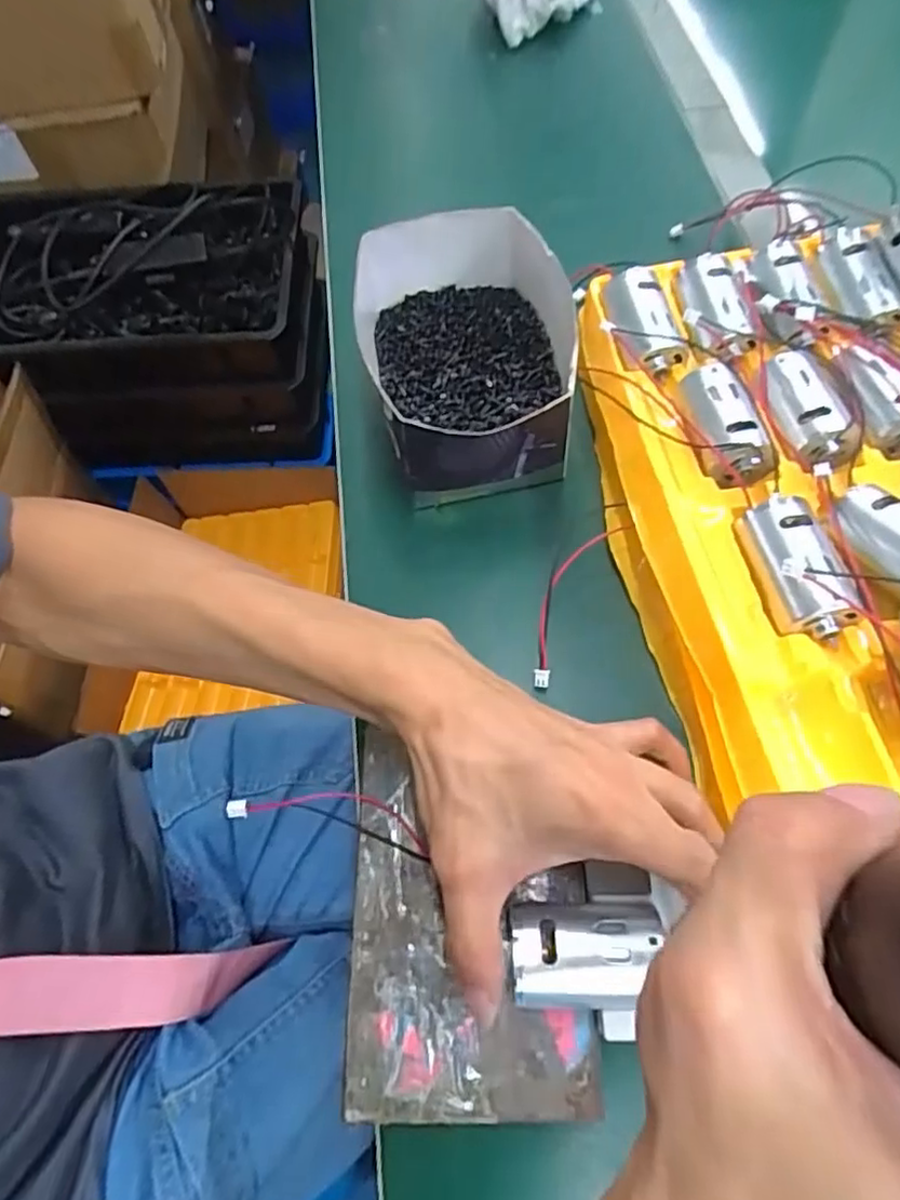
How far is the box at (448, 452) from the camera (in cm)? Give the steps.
Opposite edges: (466, 209), (464, 499)
Real span ≈ 16.6 cm
Span in the image = √((466 - 464)² + (499 - 209)²) = 290 px
Focal length ≈ 690 px
Distance from the camera = focal length × real span / span in the image = 690 × 16.6 / 290 = 39.5 cm
